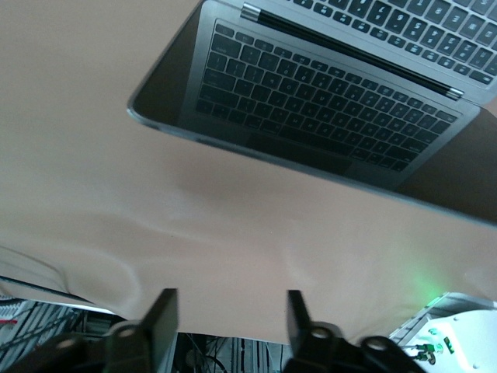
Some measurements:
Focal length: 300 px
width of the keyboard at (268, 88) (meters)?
0.087 meters
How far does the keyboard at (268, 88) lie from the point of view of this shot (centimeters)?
29.6 centimeters
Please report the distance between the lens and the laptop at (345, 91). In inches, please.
11.8 inches
